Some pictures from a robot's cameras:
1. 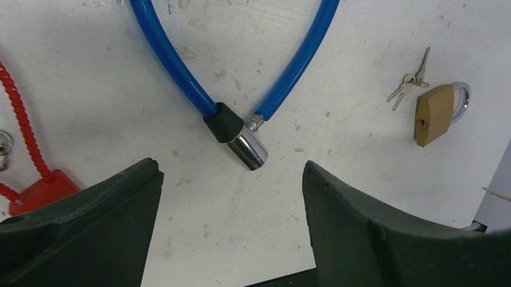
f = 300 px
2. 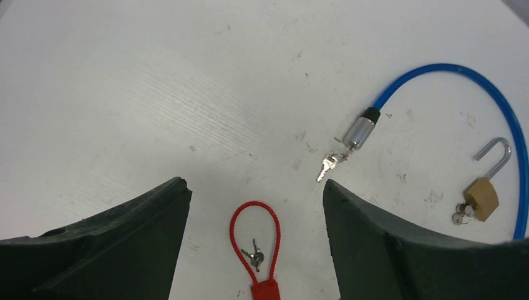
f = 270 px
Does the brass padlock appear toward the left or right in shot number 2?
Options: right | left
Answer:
right
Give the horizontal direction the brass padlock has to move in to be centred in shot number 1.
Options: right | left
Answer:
left
